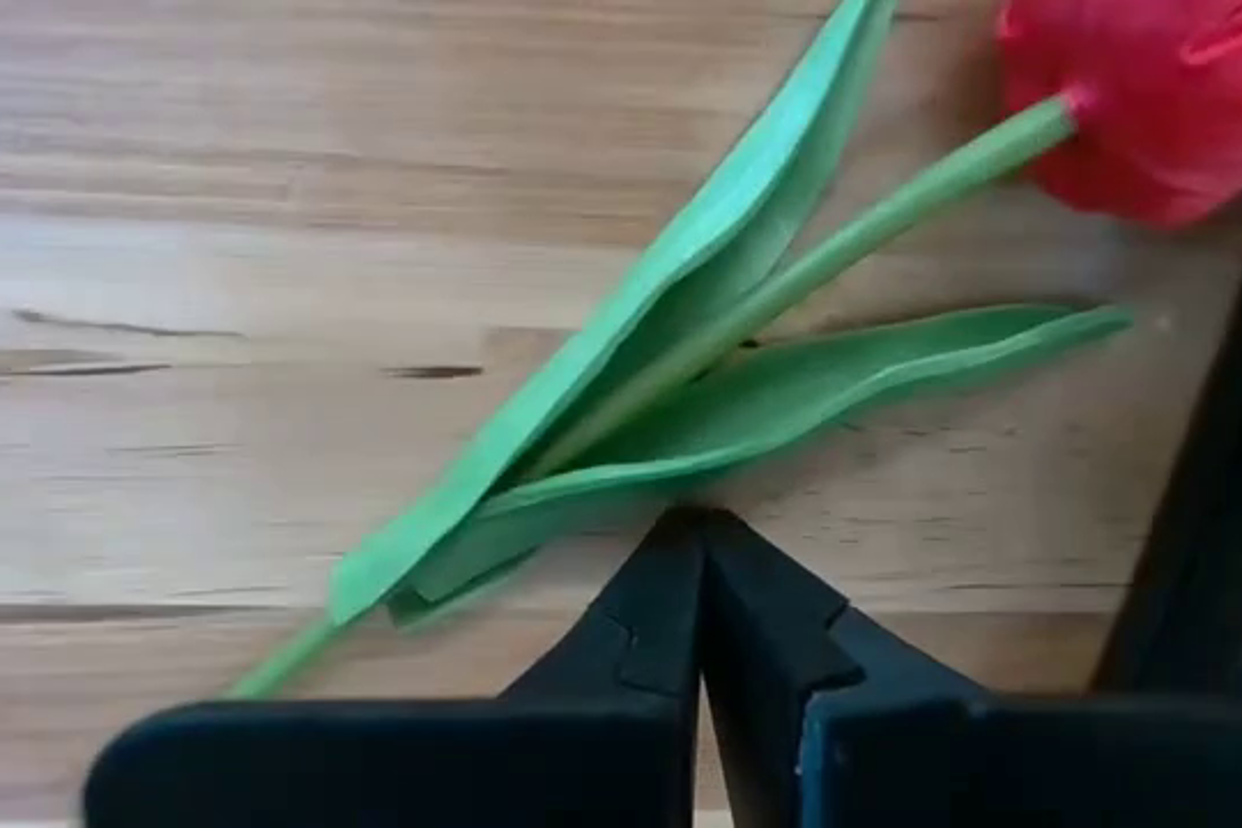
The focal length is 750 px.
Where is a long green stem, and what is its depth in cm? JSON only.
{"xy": [806, 263], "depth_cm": 8.6}
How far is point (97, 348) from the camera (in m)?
0.090
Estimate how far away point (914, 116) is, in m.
0.085
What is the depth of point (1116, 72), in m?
0.068
